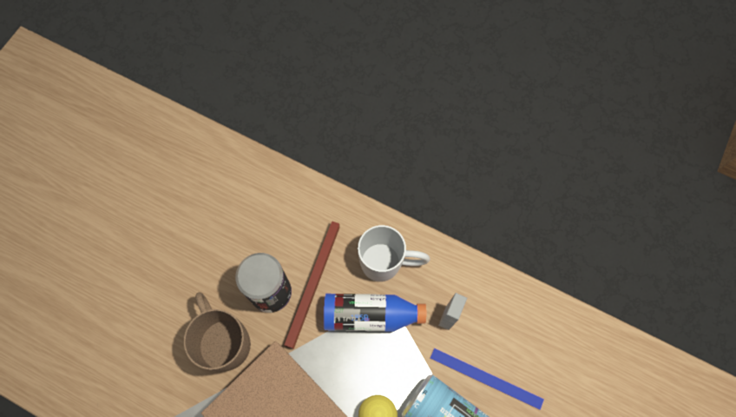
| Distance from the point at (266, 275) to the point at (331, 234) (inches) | 6 |
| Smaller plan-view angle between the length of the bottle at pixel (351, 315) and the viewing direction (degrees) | 90 |
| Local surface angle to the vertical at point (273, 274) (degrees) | 90 |
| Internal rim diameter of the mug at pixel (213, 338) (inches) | 3 |
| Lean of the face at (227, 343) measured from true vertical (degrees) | 90 |
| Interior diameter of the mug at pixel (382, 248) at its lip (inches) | 3 |
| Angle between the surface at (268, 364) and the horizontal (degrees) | 0 |
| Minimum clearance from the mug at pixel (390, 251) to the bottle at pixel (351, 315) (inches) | 1 |
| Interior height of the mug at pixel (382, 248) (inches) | 3 |
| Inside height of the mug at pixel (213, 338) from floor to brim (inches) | 3 |
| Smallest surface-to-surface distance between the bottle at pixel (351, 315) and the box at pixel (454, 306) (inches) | 1 |
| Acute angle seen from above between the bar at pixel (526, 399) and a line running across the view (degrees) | 25 |
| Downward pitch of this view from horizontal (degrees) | 71 |
